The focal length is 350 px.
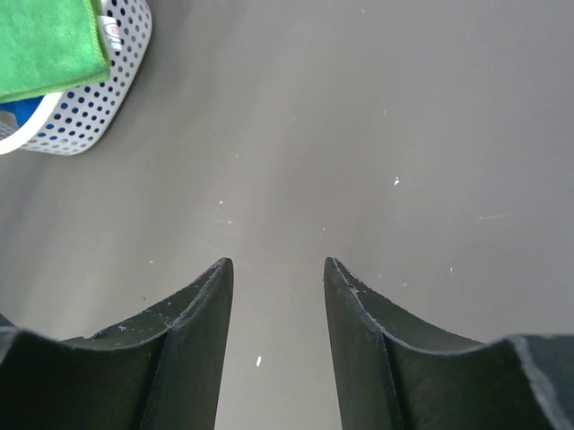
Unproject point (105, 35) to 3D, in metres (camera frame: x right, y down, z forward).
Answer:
(-0.154, -0.155, 0.294)

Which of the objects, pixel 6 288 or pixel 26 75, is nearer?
pixel 26 75

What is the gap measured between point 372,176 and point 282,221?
8.4cm

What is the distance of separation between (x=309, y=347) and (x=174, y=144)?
0.764 feet

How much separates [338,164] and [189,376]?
0.785ft

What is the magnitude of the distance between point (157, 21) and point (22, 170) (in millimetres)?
242

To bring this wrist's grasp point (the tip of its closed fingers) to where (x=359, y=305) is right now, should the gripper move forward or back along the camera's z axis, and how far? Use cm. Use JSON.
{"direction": "back", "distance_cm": 5.6}

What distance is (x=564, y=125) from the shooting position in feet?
0.805

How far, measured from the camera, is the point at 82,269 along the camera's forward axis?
0.370m

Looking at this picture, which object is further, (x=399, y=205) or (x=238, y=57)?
(x=238, y=57)

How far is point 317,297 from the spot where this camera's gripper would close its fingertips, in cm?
14.5

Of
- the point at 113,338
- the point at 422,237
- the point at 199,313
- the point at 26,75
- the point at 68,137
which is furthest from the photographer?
the point at 68,137

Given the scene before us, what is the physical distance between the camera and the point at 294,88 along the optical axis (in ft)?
1.045

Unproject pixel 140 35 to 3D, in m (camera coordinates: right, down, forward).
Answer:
(-0.151, -0.189, 0.359)

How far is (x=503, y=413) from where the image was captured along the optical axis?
0.036 m

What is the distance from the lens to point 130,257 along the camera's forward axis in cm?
35.1

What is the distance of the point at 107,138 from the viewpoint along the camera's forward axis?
38.5 cm

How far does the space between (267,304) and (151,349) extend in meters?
0.242

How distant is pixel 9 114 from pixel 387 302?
452 millimetres

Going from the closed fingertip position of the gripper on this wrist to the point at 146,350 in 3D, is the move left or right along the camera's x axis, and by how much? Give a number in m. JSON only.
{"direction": "left", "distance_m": 0.020}

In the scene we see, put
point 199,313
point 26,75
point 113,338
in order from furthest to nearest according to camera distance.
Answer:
point 26,75 → point 199,313 → point 113,338

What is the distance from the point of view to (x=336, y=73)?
30.7cm

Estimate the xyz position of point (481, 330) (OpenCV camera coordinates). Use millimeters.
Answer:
(136, 79, 244)

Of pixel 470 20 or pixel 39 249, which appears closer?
pixel 470 20

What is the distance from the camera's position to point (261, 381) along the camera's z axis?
290 mm

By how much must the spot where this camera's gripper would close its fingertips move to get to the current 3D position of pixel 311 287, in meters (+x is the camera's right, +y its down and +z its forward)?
(0.024, 0.036, 0.138)

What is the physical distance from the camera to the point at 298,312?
288 mm
